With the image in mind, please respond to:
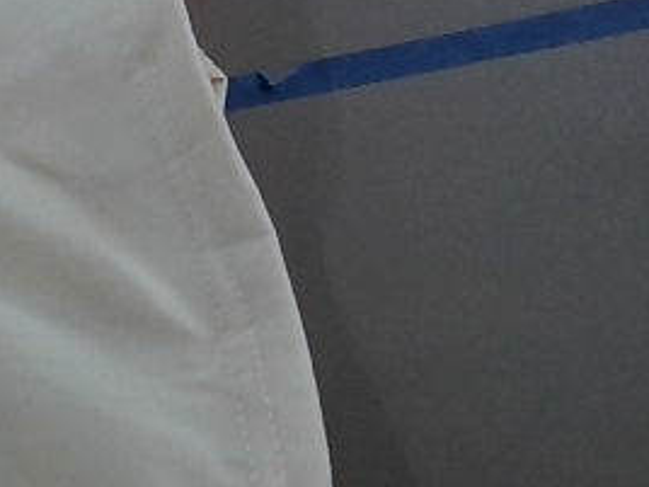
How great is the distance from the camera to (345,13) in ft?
0.998

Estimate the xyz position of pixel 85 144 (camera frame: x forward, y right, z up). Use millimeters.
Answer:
(291, -63, 26)

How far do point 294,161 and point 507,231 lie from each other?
0.058m

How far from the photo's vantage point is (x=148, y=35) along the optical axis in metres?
0.291

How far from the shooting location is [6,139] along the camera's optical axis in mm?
296

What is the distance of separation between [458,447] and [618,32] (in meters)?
0.113

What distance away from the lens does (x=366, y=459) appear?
0.263 m

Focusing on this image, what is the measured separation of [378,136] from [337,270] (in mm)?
37

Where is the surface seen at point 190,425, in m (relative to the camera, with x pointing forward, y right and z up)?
(0.258, -0.031, -0.042)

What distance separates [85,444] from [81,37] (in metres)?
0.111

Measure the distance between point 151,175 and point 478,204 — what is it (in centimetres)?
8.3

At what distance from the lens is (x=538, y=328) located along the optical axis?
0.266m

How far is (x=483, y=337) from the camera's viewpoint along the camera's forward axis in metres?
0.267

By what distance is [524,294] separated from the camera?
0.883 feet

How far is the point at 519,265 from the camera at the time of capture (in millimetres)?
272

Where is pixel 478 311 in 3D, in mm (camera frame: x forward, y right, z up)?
(270, 36, -16)

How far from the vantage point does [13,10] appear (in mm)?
309

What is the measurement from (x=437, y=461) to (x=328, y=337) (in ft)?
0.129
